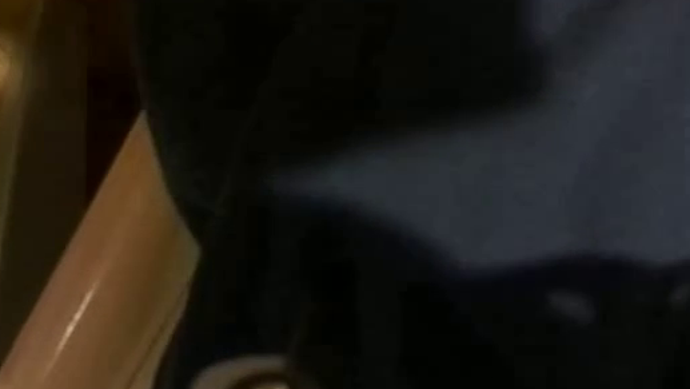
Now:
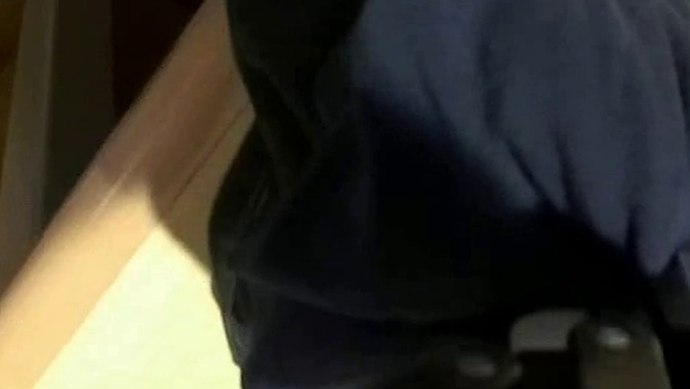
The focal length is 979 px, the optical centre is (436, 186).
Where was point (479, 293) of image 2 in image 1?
moved
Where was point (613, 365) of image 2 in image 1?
on the gripper
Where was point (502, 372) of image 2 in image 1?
on the gripper
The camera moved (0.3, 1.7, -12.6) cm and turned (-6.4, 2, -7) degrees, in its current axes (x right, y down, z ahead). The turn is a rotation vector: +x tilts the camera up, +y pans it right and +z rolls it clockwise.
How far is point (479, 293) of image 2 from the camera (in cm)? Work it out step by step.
Same point in image 1: it moved, so can't triangulate
Depth by eye ≈ 16.1 cm
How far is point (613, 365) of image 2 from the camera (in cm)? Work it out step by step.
Same point in image 1: it moves with the camera, so can't triangulate
Depth by eye ≈ 12.1 cm
